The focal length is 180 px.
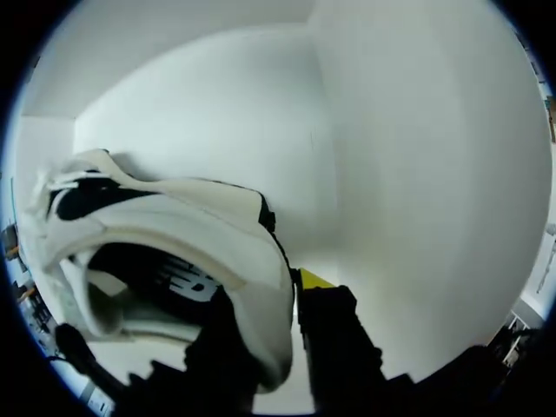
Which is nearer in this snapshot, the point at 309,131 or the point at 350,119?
the point at 350,119

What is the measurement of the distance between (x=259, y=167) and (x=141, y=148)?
12.4 centimetres

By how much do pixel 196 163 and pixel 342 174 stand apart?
0.12 metres

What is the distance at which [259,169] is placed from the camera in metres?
0.14

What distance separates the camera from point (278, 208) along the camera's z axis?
5.74 inches

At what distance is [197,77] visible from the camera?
0.12 meters

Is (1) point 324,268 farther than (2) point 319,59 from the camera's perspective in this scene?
Yes

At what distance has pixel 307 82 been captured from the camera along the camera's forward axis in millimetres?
123

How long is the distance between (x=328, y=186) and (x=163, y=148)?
149 mm

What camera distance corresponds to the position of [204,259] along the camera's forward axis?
0.07m

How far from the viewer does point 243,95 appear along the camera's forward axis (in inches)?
4.99

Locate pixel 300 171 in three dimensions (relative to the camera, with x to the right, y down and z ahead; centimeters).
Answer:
(1.4, -2.5, 14.0)

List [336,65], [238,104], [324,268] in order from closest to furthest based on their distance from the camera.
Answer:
[336,65]
[238,104]
[324,268]

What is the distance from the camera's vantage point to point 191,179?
14.1 cm

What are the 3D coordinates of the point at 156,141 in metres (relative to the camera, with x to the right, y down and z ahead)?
(-0.116, -0.058, 0.133)

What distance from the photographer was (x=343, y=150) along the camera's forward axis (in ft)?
0.40

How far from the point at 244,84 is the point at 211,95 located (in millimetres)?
29
